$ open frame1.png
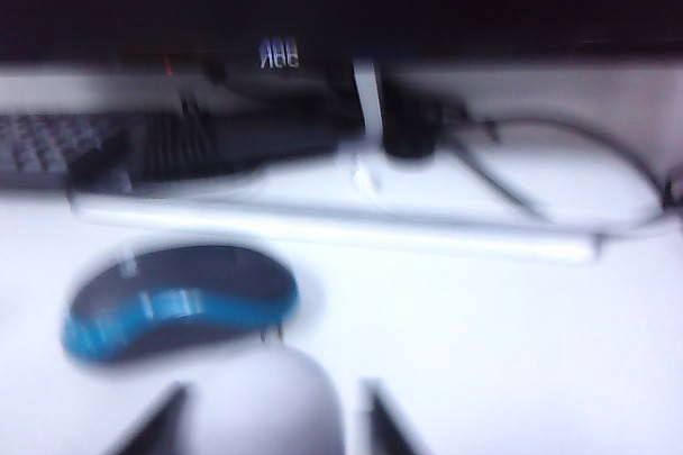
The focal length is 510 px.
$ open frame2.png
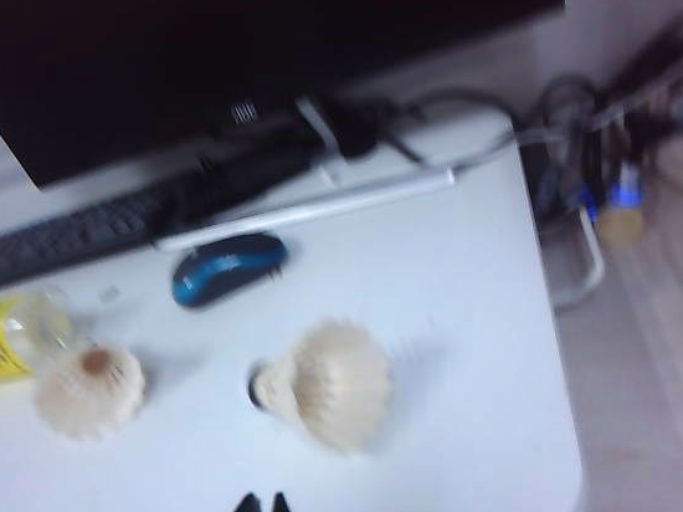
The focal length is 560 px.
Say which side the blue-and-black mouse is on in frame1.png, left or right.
Left.

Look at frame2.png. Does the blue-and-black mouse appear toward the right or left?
Left.

